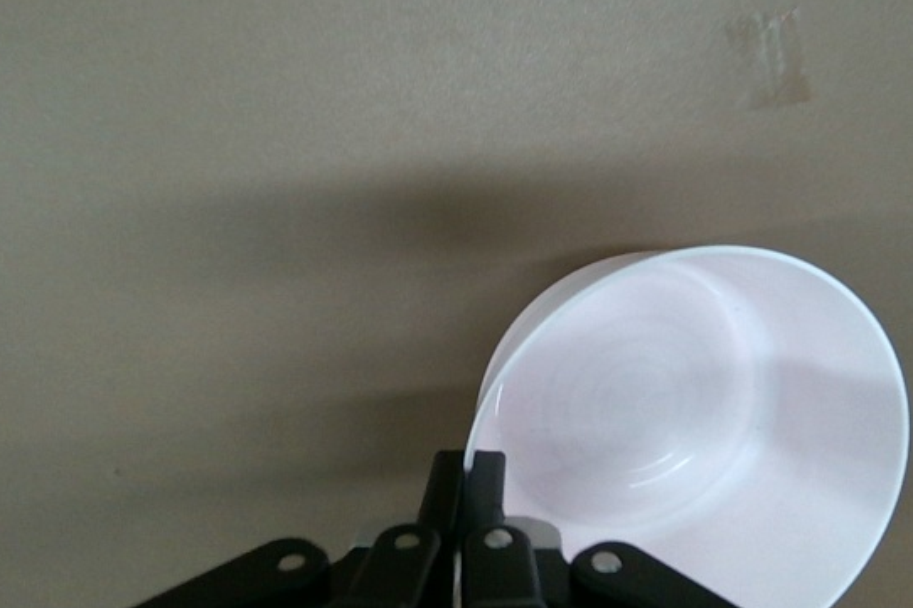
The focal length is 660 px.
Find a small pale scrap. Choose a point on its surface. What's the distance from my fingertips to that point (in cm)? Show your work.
Where the fingertips would meet: at (467, 489), depth ≈ 16.4 cm
Small pale scrap: at (763, 41), depth ≈ 19.9 cm
Ahead = object depth − fingertip depth = 19.9 − 16.4 = 3.5 cm
Right of the fingertips ≈ 8.8 cm
Down from the fingertips ≈ -12.4 cm
Distance = √(ahead² + right² + down²) = √(3.5² + 8.8² + (-12.4)²) = 15.6 cm
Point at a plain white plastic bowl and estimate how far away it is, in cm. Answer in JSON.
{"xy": [696, 405], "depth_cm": 21.3}
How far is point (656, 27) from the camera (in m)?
0.197
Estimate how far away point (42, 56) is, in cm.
19.4
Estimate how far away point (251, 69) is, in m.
0.197
